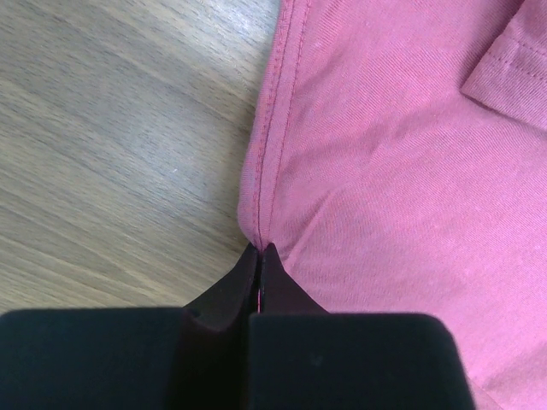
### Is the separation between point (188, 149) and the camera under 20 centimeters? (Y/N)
Y

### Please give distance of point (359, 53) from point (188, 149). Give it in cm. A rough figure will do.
about 8 centimeters

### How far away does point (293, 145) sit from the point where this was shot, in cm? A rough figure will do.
about 13 centimeters

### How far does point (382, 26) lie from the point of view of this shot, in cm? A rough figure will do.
about 12 centimeters

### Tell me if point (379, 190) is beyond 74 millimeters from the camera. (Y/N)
Y

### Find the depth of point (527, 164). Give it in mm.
about 139 millimeters

